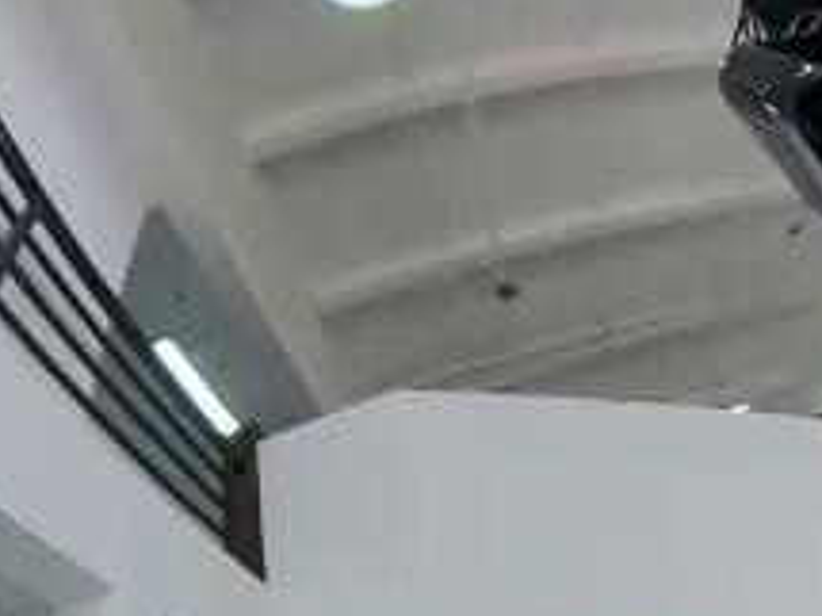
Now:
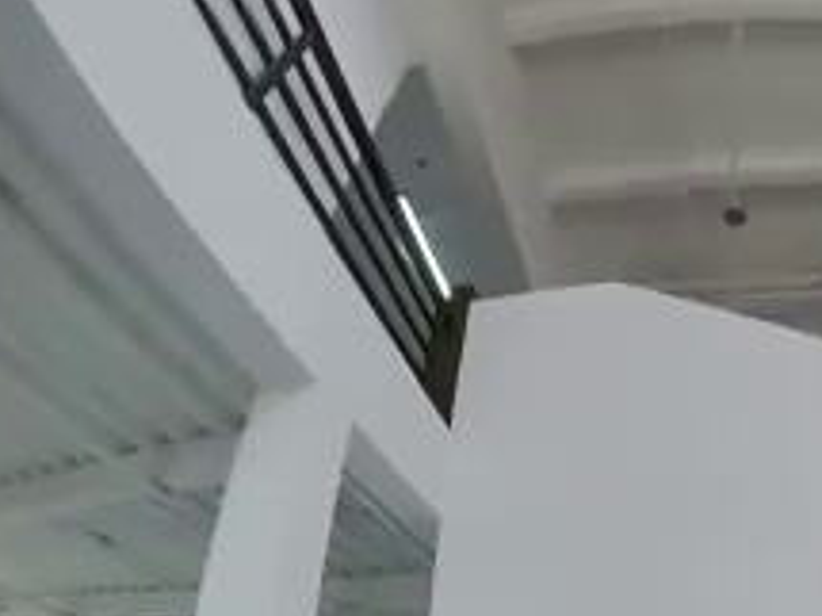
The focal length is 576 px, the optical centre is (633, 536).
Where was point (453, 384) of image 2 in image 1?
[258, 535]
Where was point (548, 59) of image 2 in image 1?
[291, 170]
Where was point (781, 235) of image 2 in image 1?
[555, 296]
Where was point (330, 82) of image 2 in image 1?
[65, 251]
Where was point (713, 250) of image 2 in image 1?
[494, 323]
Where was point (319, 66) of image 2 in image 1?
[51, 237]
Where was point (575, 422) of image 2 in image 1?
[392, 546]
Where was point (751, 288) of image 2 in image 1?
[537, 354]
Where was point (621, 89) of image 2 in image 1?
[369, 187]
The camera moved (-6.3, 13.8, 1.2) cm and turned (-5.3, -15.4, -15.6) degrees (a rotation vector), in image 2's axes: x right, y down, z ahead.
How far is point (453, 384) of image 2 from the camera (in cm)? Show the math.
In image 1: (258, 535)
Lens distortion: too large to triangulate
Depth by eye ≈ 282.8 cm
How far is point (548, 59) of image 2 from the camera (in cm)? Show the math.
In image 1: (291, 170)
Lens distortion: too large to triangulate
Depth by eye ≈ 391.3 cm
